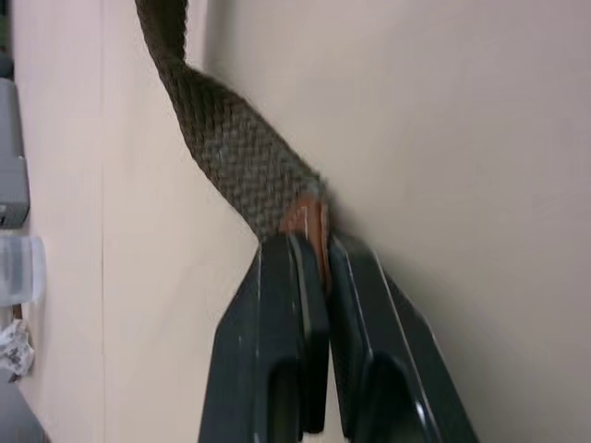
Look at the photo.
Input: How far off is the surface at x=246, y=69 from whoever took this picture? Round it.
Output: 5 in
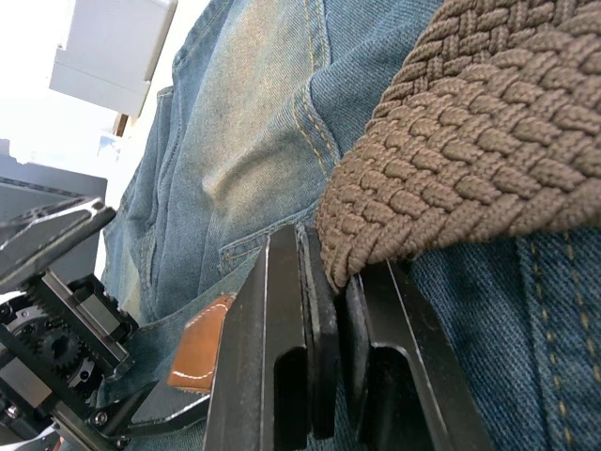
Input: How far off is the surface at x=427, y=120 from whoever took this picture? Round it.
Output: 3 in
